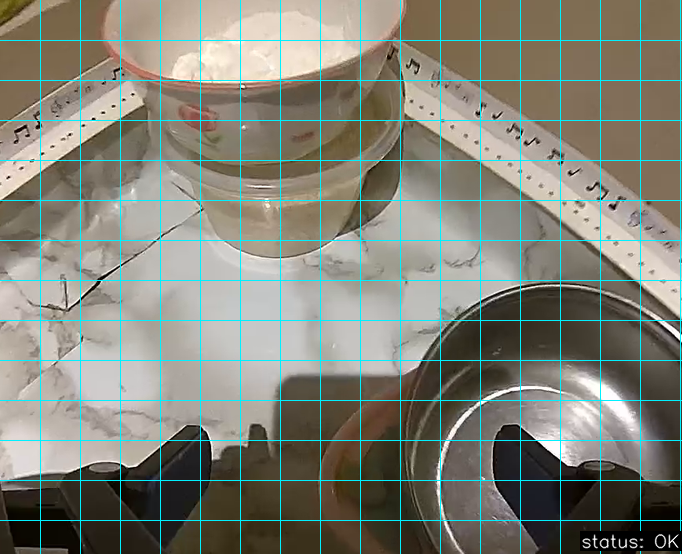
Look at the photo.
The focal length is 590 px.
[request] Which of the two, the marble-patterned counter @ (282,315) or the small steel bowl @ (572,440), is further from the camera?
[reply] From the camera's viewpoint, the farther of the marble-patterned counter @ (282,315) and the small steel bowl @ (572,440) is the marble-patterned counter.
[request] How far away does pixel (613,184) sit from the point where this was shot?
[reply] In this image, the depth of pixel (613,184) is roughly 23.2cm.
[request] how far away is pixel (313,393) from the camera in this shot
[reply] From the viewpoint of this photo, pixel (313,393) is 25.2cm away.
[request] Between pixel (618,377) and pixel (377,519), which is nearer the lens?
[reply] Looking at pixel (377,519) and pixel (618,377), the camera sits closer to pixel (377,519).
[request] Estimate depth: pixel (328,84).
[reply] Seen from the camera, pixel (328,84) lies at a depth of 18.4cm.
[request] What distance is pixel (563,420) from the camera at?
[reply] In camera coordinates, pixel (563,420) has a depth of 19.3cm.
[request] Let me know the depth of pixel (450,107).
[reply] The depth at pixel (450,107) is 27.1cm.
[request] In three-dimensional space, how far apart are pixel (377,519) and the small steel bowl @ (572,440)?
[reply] The vector from pixel (377,519) to the small steel bowl @ (572,440) has a length of 7.8cm.
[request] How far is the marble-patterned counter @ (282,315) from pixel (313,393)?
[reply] Measured in 3D, the distance from the marble-patterned counter @ (282,315) to pixel (313,393) is 4.2cm.
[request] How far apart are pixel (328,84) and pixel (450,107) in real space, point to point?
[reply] Measured point to point, pixel (328,84) and pixel (450,107) are 10.6cm apart.
